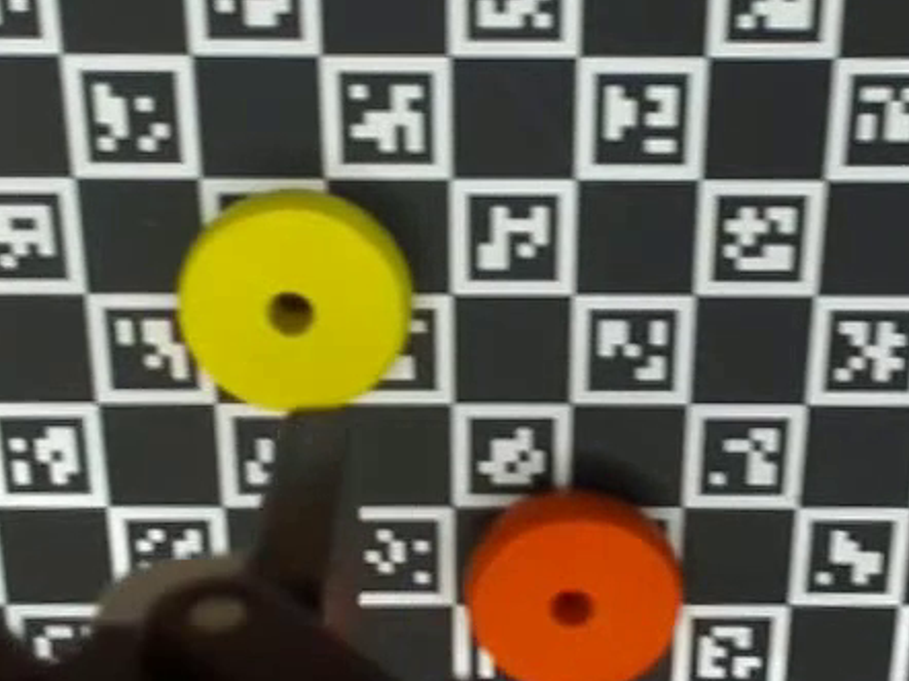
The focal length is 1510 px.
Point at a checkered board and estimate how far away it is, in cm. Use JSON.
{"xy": [901, 167], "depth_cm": 24.0}
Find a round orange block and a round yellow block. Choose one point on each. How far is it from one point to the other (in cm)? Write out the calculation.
Round orange block: at (572, 568), depth ≈ 25.4 cm
Round yellow block: at (288, 284), depth ≈ 23.6 cm
Difference across the image ≈ 6.6 cm
Depth difference = 25.4 − 23.6 = 1.8 cm
Distance = √(difference across the image² + depth difference²) = √(6.6² + 1.8²) = 6.8 cm
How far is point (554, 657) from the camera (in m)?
0.260
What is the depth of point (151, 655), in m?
0.112
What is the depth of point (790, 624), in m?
0.271
